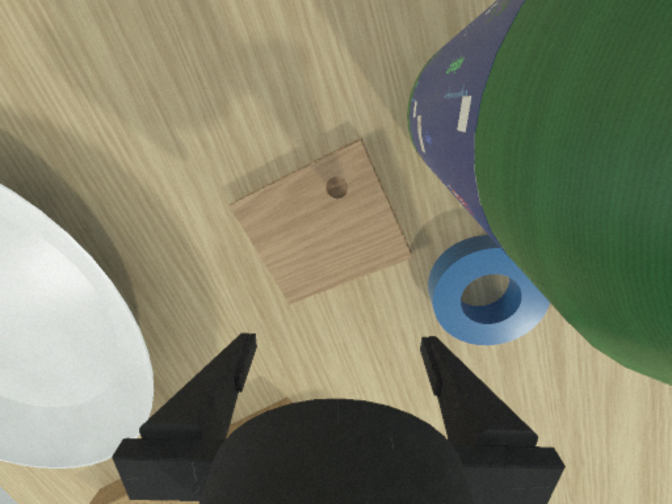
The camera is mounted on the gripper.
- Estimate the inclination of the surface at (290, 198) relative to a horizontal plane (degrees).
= 0
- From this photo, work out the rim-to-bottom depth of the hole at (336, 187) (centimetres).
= 0.5
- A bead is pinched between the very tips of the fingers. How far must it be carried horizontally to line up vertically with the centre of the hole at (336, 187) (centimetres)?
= 5.1
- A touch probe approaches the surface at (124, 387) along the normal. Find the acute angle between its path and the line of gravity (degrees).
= 27
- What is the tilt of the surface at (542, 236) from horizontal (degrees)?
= 64
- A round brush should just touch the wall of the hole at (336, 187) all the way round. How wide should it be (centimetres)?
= 1.2
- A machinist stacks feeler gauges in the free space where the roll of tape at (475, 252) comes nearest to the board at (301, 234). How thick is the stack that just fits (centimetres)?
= 1.6
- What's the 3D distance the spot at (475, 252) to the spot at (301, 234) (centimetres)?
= 9.4
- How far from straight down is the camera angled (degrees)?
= 24
